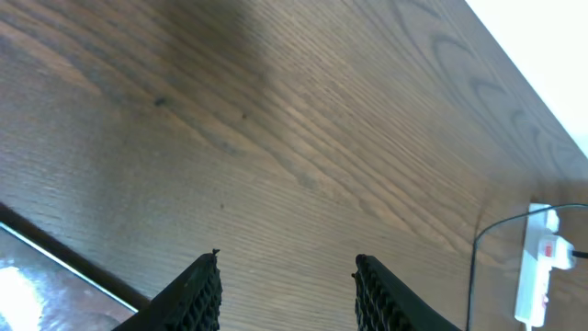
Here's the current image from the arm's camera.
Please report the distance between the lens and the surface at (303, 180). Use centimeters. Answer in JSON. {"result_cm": 27.4}
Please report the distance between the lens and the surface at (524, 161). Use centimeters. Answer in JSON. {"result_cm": 53.9}
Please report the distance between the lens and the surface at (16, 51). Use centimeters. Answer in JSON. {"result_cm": 16.9}
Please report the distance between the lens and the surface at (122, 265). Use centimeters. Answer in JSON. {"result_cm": 19.5}
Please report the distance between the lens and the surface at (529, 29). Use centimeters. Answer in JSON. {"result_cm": 45.3}
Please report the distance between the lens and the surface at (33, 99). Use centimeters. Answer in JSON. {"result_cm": 17.2}
